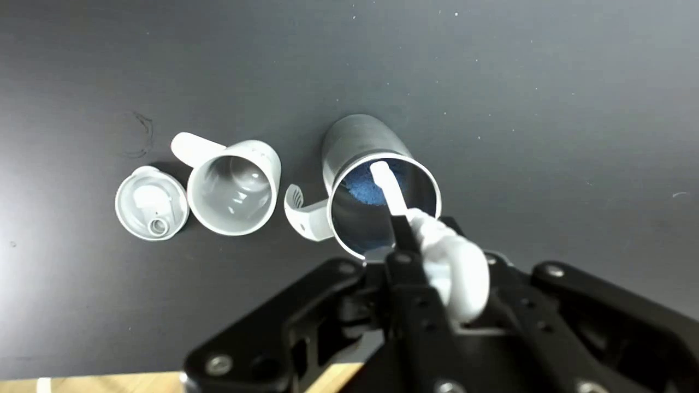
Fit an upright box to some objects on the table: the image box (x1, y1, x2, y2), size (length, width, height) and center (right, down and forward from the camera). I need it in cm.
- white mug: [171, 133, 281, 236], [10.6, 8.9, 12.7], [-12.8, -2.3, 44.9] cm

